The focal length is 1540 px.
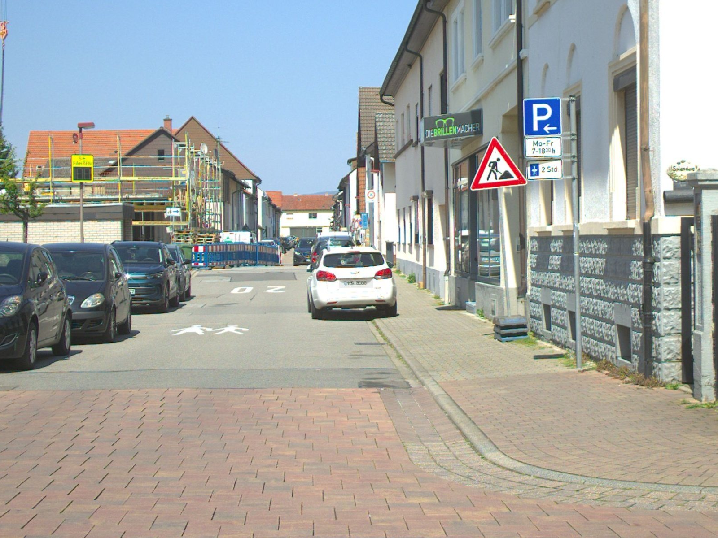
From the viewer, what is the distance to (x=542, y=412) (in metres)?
13.4

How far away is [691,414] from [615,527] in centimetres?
462

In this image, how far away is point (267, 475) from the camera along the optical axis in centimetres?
1022

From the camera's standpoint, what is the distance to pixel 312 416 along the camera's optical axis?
1386 centimetres

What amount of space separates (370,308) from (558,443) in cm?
2100

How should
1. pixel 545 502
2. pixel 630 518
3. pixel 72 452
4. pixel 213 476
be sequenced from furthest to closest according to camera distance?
1. pixel 72 452
2. pixel 213 476
3. pixel 545 502
4. pixel 630 518

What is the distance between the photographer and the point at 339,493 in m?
9.32

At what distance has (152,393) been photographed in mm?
16212

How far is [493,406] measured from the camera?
567 inches

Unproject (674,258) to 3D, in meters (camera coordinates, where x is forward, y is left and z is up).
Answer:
(14.11, -2.90, 0.10)

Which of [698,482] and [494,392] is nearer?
[698,482]

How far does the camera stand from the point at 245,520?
8.48 m

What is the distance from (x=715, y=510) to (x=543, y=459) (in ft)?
7.04

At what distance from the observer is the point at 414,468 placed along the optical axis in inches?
415

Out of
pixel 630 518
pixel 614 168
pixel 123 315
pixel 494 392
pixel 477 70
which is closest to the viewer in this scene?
pixel 630 518

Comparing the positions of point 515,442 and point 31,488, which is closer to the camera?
point 31,488

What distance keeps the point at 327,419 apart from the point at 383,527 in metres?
5.71

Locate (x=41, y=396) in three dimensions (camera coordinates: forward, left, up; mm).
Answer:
(16062, 3315, -1324)

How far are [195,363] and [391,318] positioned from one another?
12283mm

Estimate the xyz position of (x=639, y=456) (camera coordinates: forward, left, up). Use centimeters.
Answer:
(1050, -192, -127)

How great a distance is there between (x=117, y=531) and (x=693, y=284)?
7578 millimetres

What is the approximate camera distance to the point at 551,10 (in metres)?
21.2

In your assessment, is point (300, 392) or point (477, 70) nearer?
point (300, 392)
